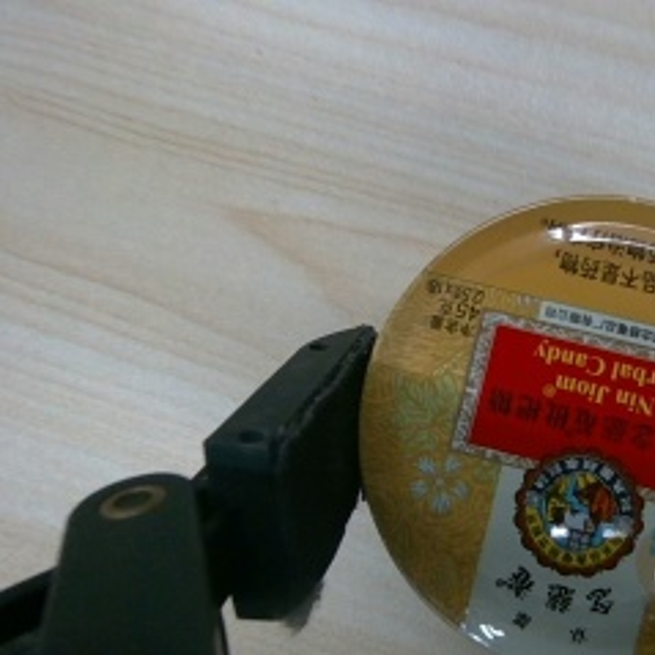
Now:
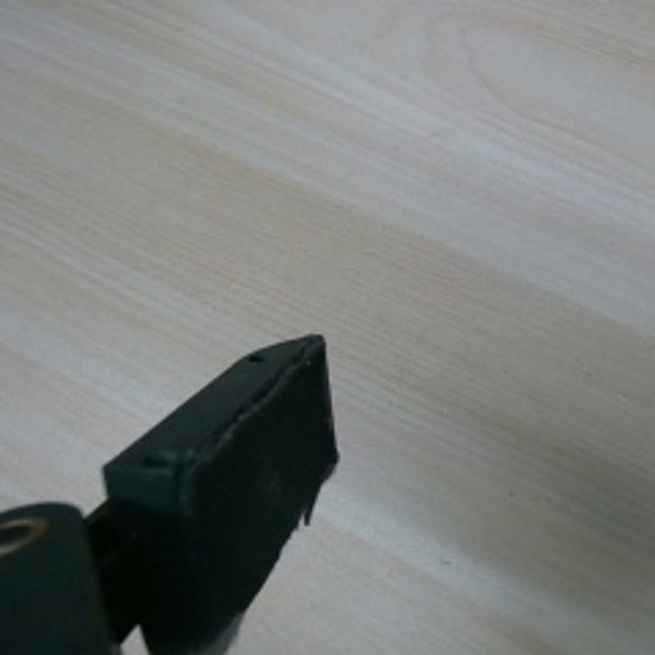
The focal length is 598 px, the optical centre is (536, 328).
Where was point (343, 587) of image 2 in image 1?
out of view
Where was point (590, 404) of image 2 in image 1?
out of view
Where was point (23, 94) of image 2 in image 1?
out of view
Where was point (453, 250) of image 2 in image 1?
out of view
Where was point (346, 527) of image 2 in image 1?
out of view
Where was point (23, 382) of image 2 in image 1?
out of view
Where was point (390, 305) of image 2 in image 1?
out of view
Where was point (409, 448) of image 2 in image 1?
out of view
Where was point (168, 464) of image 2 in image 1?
on the gripper
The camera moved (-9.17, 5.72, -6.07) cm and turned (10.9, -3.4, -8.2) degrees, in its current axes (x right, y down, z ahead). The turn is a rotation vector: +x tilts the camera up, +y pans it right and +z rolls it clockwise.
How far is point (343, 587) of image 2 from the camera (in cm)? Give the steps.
Match in image 1: out of view, so can't triangulate
Depth: about 15.1 cm
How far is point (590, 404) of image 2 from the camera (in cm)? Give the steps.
Match in image 1: out of view, so can't triangulate
Depth: about 16.0 cm
